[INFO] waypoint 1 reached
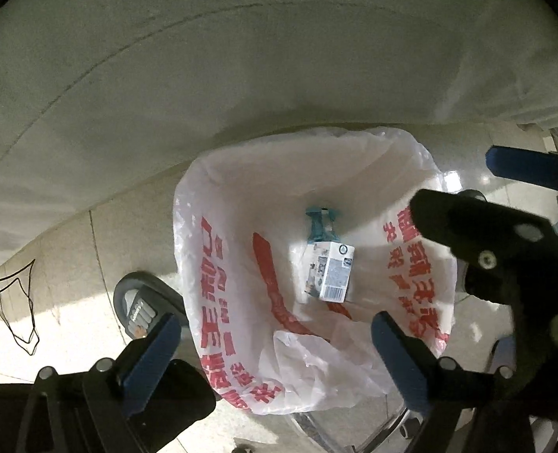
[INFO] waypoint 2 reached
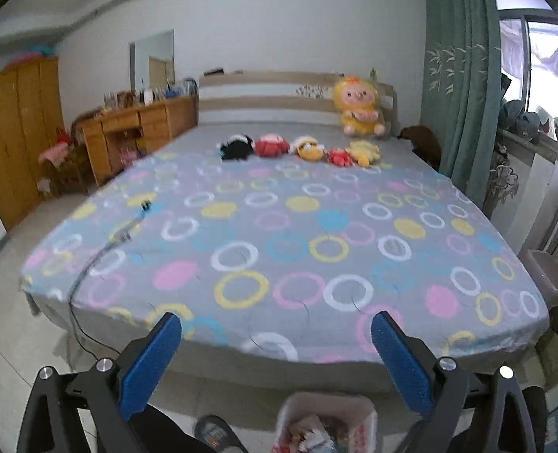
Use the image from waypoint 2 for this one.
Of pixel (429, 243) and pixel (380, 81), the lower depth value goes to pixel (429, 243).
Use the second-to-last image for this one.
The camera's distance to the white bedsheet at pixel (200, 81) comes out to ten centimetres.
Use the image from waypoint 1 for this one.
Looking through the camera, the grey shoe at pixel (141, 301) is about thirty centimetres away.
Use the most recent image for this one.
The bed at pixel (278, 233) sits sixty-three centimetres from the camera.
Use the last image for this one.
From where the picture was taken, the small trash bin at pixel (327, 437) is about forty-seven centimetres away.
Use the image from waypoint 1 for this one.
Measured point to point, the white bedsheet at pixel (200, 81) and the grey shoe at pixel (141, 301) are thirty-two centimetres apart.
